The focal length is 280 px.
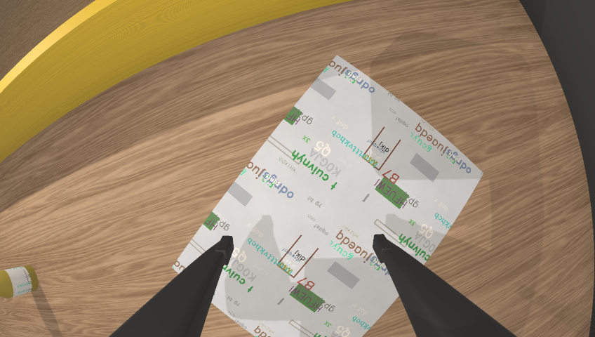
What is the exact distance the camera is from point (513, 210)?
0.256 m

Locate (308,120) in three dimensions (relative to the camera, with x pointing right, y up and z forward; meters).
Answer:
(0.011, 0.049, 0.279)

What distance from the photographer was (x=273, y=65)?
0.939ft

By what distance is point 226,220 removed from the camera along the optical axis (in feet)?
0.904

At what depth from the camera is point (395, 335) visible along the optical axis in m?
0.254

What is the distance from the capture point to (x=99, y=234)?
285mm

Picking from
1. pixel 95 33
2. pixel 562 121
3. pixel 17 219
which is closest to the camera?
pixel 95 33

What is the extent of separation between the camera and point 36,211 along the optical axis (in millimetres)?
296

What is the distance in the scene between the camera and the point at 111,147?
0.292 m

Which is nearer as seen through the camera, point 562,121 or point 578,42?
point 578,42

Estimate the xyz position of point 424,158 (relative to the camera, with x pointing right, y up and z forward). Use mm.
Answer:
(132, 11, 268)

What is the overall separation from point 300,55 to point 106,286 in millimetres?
374

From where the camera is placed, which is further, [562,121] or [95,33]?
[562,121]

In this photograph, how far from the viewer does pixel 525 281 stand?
9.68 inches

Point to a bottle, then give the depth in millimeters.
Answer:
(17,281), 245 millimeters

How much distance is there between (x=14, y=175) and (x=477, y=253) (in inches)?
27.77

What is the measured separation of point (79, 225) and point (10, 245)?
242 mm

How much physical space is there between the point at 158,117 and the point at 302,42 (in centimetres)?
18.5
